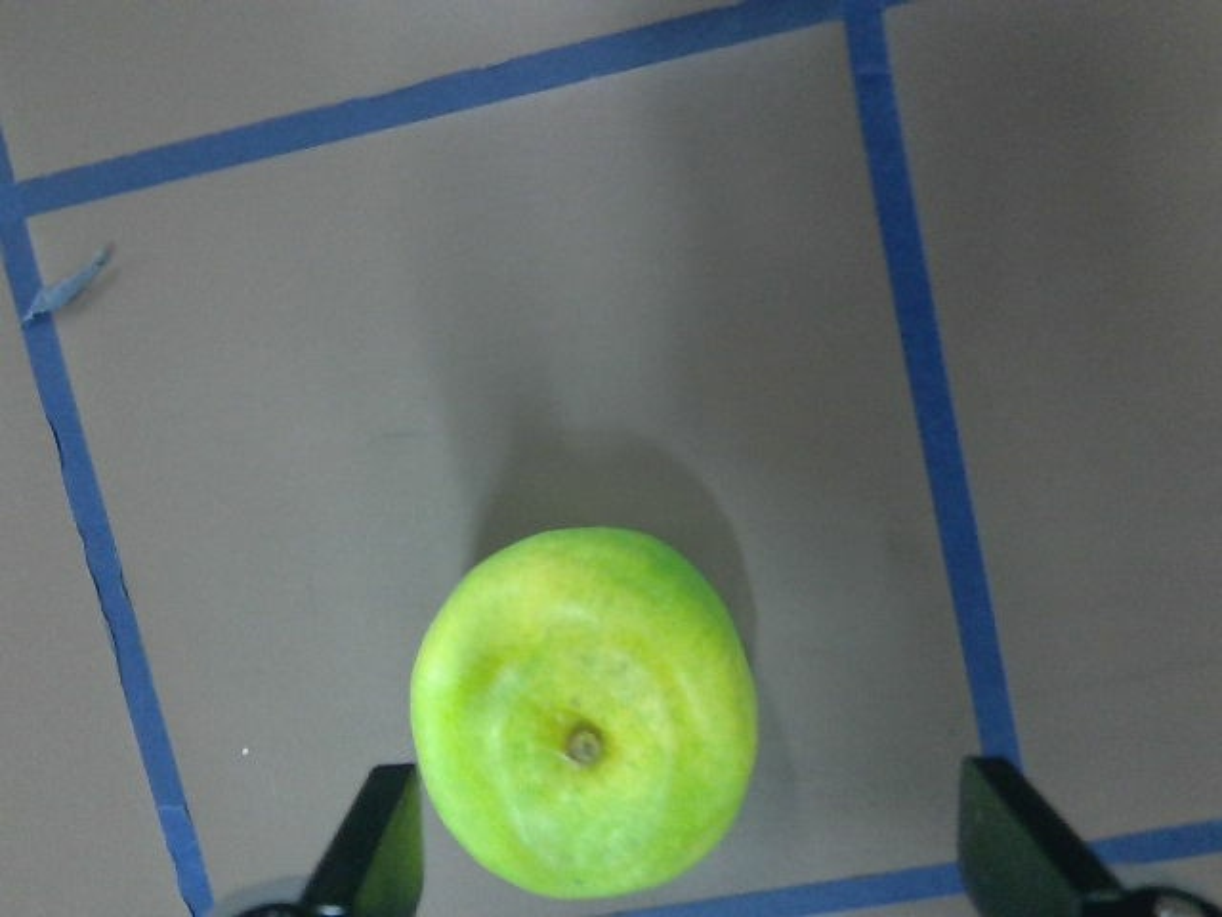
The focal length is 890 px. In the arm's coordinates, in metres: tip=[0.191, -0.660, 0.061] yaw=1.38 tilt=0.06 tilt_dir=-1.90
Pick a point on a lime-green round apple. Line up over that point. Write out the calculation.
Lime-green round apple: pixel (583, 692)
Where the gripper would land: (683, 719)
Offset right in the picture ≈ -0.021 m
Offset up in the picture ≈ 0.006 m
Picture right, in the arm's axes = (cos(yaw), sin(yaw)) = (cos(1.38), sin(1.38)) = (0.190, 0.982)
Picture up, in the arm's axes = (-sin(yaw), cos(yaw)) = (-0.982, 0.190)
Move = offset right × picture right + offset up × picture up = -0.021 × (0.190, 0.982) + 0.006 × (-0.982, 0.190) = (-0.010, -0.019) m
Target = tip + move = (0.191, -0.660) + (-0.010, -0.019) = (0.181, -0.679) m
Distance to move = √((-0.010)² + (-0.019)²) = 0.021 m
Lined up before moving (within 0.02 m)? 0.021 ≥ 0.02, so no
